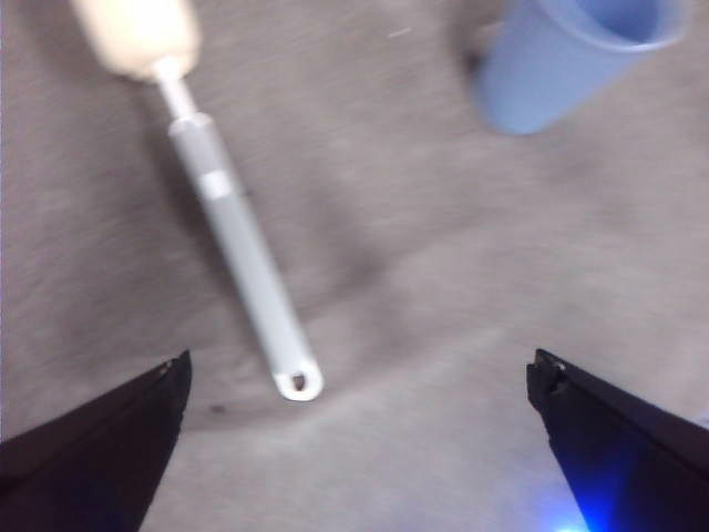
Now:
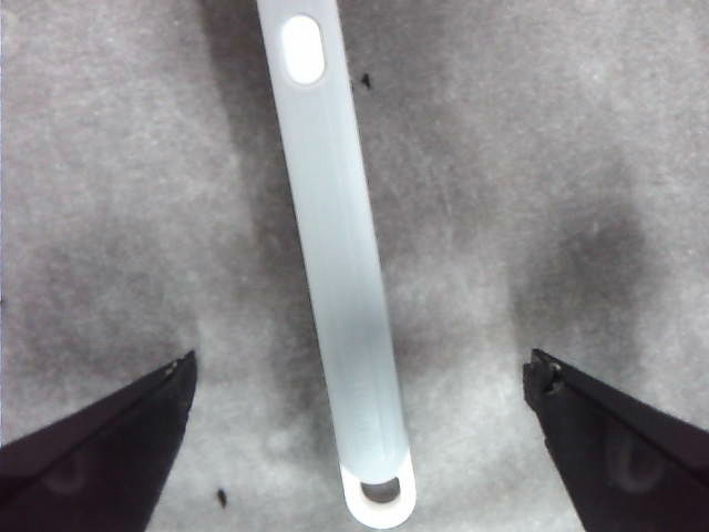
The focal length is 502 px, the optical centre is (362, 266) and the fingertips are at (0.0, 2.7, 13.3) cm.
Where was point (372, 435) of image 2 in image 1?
[286, 348]
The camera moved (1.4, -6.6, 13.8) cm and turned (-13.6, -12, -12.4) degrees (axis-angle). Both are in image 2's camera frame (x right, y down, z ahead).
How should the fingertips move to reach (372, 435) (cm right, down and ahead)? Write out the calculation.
Same point in image 1: (286, 348)
Lens distortion: small
With the camera's turn undone = (286, 348) rotated by (13.6, 12, 12.4) degrees = (389, 222)
Shift in y = 222 - 435 = -213 px
Pixels from centre = 222 - 266 = -44 px
Depth = (focal length * move down - pixels from centre * move ahead) / shift = (502 * (-6.6) - (-44) * 13.8) / (-213) = (-3313.2 - (-607.2)) / (-213) = -2706 / (-213) = 12.7 cm
Right of the camera = (x - centre x) * depth / focal length = (372 - 362) * 12.7 / 502 = 0.3 cm
Down from the camera = (y - centre y) * depth / focal length = (435 - 266) * 12.7 / 502 = 4.3 cm
From the fingertips = (right, down, depth) - fingertips = (0.3, 4.3, 12.7) - (0.0, 2.7, 13.3) = (0.3, 1.6, -0.6) cm
Between the fingers? maybe
